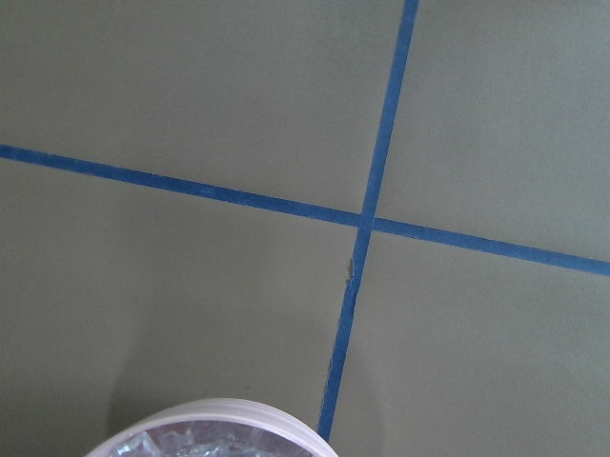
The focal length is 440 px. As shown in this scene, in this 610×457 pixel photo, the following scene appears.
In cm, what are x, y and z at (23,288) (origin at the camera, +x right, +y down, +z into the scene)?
(-21.5, 4.7, 33.4)

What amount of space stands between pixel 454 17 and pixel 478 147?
0.321ft

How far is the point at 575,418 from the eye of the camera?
0.331 m

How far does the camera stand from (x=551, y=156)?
32.8 centimetres

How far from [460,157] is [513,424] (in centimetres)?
20.5

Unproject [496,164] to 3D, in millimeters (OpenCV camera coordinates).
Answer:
(142, -47, 329)

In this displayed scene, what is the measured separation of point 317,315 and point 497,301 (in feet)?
0.442

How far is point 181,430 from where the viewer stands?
0.940 feet

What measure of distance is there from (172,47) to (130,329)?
215 millimetres

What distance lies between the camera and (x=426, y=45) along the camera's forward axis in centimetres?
32.7

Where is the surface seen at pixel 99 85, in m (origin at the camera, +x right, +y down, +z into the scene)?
(-0.155, -0.107, 0.330)

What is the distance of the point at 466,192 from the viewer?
12.96 inches

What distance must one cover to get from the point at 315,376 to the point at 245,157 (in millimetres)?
173

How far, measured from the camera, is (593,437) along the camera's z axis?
331 mm

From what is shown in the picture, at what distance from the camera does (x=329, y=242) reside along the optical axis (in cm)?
33.1

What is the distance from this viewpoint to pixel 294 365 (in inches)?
13.07

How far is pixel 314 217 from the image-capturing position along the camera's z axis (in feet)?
1.084

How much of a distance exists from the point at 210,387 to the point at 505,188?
26.7 centimetres
